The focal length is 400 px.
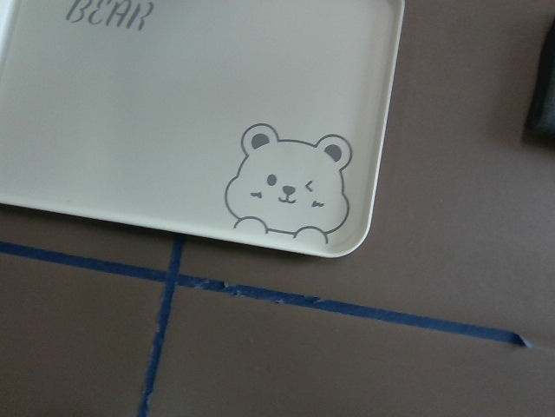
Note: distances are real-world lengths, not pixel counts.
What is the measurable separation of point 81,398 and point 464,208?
0.38 m

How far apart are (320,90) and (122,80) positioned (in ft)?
0.61

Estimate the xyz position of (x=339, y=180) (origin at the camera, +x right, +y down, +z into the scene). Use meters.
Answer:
(0.056, -0.025, 0.366)

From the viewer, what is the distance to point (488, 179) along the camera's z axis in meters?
0.36

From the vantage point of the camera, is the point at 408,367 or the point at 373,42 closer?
the point at 408,367

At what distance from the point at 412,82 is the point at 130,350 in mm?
354

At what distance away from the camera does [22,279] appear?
36.4cm

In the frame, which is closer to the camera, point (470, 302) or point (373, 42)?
point (470, 302)

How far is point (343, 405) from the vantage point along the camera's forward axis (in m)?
0.35

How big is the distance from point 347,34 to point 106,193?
270mm

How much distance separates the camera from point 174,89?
37.8 centimetres

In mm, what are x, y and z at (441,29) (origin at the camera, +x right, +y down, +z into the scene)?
(155, -168, 379)

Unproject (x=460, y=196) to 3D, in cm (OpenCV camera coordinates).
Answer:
(16.4, -0.9, 36.2)

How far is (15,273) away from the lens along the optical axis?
365 millimetres

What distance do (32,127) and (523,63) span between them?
0.47 m

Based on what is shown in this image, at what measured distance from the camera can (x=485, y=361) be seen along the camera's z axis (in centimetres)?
34.7

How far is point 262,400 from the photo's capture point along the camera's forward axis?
34.8 cm

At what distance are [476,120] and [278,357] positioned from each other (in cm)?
28.0

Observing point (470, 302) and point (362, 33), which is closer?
point (470, 302)

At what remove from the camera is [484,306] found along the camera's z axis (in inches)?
13.86

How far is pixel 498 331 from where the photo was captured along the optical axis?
35.0cm
